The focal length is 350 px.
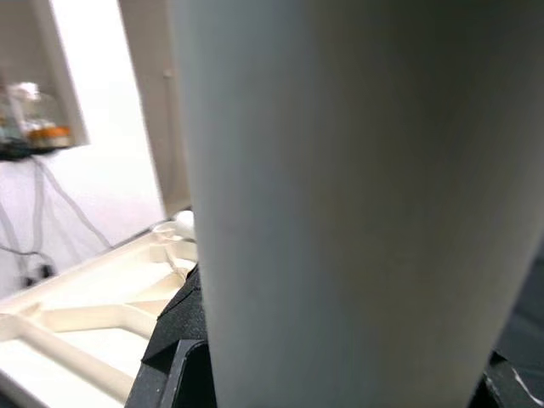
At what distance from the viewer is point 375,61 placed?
39mm

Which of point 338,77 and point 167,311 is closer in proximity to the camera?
point 338,77

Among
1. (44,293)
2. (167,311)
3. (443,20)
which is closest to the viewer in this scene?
(443,20)

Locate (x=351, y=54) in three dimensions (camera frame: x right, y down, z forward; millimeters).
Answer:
(9, -17, 39)

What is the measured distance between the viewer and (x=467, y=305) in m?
0.052

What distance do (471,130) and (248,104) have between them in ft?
0.090

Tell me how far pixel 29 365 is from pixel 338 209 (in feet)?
1.316

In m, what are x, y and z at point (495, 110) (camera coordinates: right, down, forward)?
(0.027, -0.011, 0.041)

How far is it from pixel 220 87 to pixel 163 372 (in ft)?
0.166

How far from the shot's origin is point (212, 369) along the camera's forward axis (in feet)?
0.216

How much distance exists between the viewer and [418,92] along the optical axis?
0.130 feet

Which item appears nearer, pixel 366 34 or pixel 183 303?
pixel 366 34

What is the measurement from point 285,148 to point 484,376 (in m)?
0.058

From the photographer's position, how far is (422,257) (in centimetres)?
4.7

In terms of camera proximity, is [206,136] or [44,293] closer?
[206,136]

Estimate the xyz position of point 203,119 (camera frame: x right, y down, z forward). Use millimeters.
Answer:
(-10, -12, 49)

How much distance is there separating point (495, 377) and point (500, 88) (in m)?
0.053

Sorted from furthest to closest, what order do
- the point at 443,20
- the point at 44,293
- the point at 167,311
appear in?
the point at 44,293 → the point at 167,311 → the point at 443,20

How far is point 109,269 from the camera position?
1.668ft

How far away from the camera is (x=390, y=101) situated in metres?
0.040

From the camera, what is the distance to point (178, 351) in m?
0.064

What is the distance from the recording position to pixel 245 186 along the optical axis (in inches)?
1.91

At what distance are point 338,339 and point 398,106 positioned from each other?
35 mm
